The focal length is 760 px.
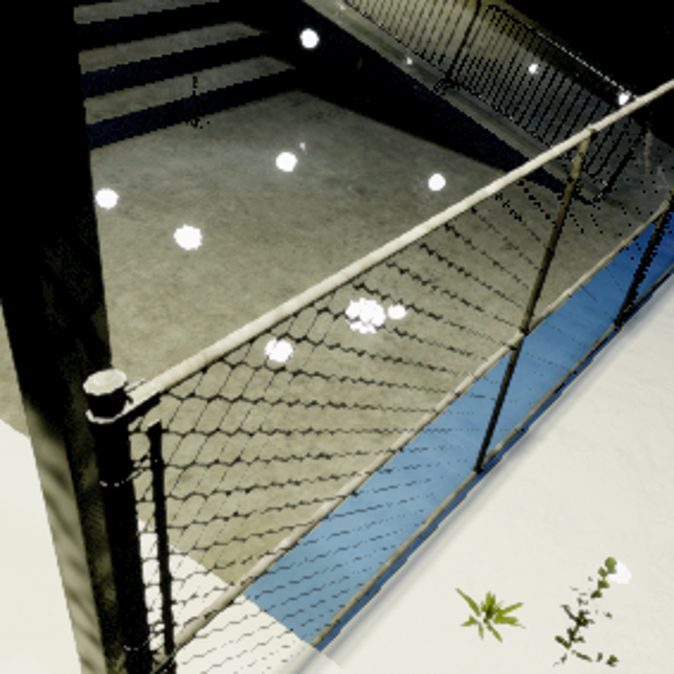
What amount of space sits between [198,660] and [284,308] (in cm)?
198

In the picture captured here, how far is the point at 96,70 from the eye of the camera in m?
8.00

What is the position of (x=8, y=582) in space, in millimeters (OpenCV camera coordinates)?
(-1513, 1144, 3425)

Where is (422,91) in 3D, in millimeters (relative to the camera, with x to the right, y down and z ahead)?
(949, -2578, 8770)

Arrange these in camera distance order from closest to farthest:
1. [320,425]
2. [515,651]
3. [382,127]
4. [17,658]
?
[17,658], [515,651], [320,425], [382,127]

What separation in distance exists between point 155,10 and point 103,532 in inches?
311

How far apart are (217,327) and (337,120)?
434 cm

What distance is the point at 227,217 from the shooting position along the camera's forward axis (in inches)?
271

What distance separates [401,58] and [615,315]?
4.25 m

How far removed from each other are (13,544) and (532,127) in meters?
7.21

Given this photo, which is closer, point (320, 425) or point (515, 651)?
point (515, 651)

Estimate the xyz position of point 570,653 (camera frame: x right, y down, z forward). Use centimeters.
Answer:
(117, 159, 358)

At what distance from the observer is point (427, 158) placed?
27.9 feet

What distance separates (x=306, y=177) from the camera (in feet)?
25.4

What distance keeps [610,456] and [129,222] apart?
14.0 ft

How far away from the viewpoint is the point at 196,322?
5539mm

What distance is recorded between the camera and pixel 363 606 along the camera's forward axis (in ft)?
12.1

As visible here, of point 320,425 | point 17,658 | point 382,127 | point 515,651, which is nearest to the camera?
point 17,658

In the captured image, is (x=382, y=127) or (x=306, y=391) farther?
(x=382, y=127)

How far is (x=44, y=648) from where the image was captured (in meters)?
3.17

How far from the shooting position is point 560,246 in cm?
721

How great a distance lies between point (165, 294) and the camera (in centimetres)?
580
